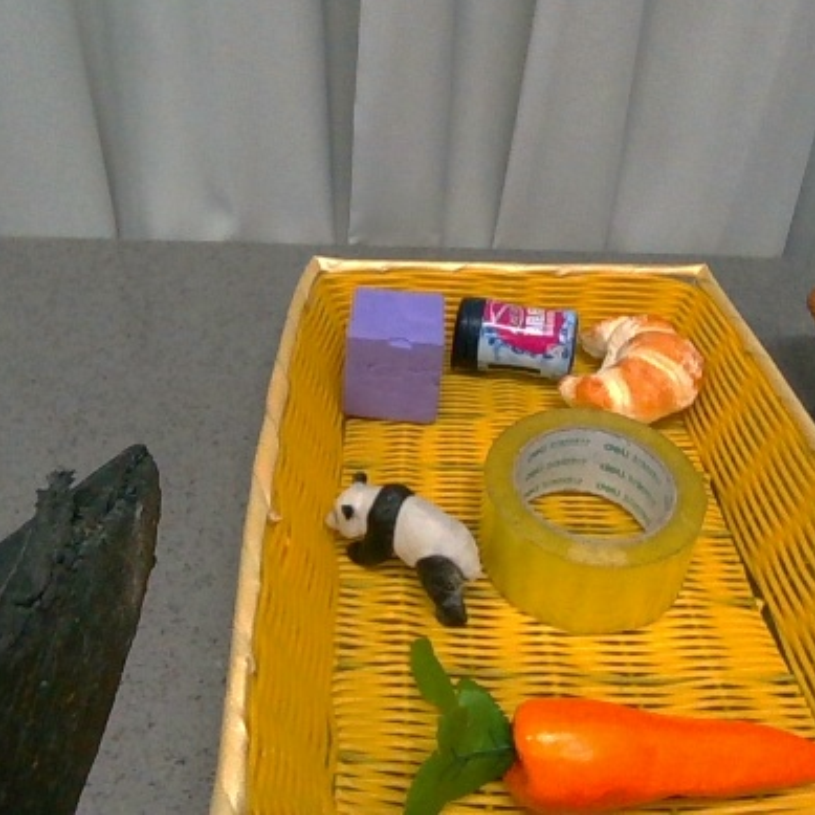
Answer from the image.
How far apart sideways are the gripper tips and the basket located at (776, 635), and in what direction?
right: 163 millimetres
Along the approach axis, how far is the basket located at (776, 635) ahead of the jaws?
approx. 198 millimetres
